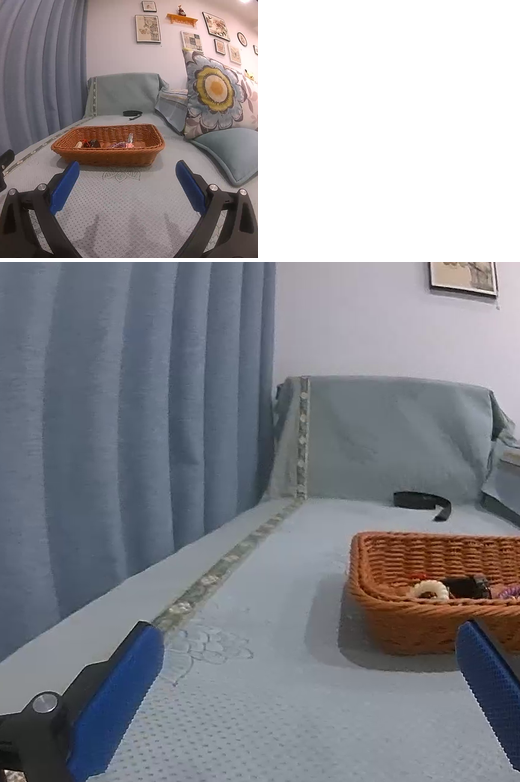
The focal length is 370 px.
the depth at the sofa cover at (251, 726)?
20.9 centimeters
Find the distance between the spot at pixel (276, 488) and the camera.
127.0 centimeters
Checking: how far is the spot at pixel (74, 368) from my camera right now?
46.4 centimeters
Checking: how far is the spot at pixel (161, 697) from my camera right now?
23.8 centimeters
